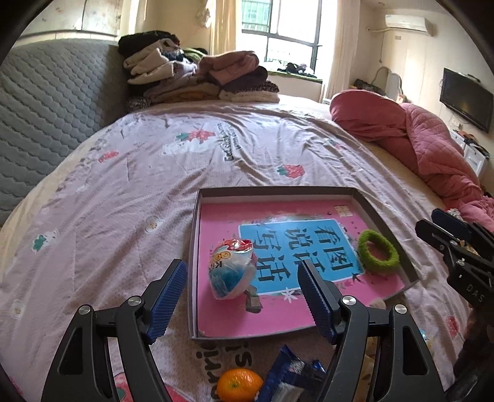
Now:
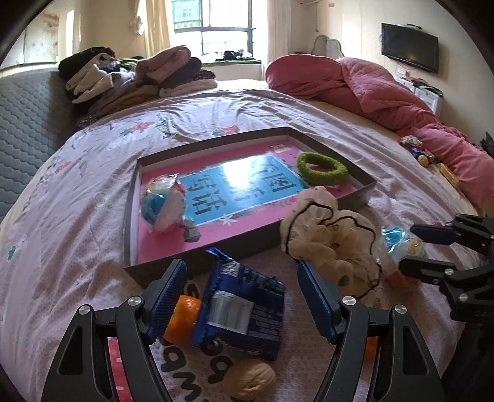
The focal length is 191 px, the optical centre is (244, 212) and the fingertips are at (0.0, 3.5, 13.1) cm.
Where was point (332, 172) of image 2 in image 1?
[387, 262]
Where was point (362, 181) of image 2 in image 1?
[409, 275]
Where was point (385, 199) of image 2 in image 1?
[419, 290]
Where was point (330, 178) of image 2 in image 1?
[384, 268]
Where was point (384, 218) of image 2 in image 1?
[412, 311]
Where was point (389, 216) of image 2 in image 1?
[417, 310]
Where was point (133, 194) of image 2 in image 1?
[194, 236]
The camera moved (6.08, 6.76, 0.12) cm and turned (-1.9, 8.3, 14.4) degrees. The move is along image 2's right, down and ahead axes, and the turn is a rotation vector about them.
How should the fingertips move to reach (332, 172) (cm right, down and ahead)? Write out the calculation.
Match in image 1: (387, 262)
Lens distortion: too large to triangulate
Depth by eye ≈ 23.0 cm
Right of the camera ≈ 11.6 cm
Down from the camera ≈ -5.2 cm
Offset = (right, down, depth) − fingertips = (11.6, -5.2, 23.0) − (0.0, 3.5, 13.1) = (11.6, -8.7, 9.9) cm
Would the fingertips close on that exact spot? no
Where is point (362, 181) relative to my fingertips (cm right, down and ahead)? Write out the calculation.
Match in image 1: (409, 275)
Lens distortion: too large to triangulate
Depth by eye ≈ 22.9 cm
Right of the camera ≈ 16.7 cm
Down from the camera ≈ -4.3 cm
Offset = (right, down, depth) − fingertips = (16.7, -4.3, 22.9) − (0.0, 3.5, 13.1) = (16.7, -7.8, 9.8) cm
Would the fingertips close on that exact spot? no
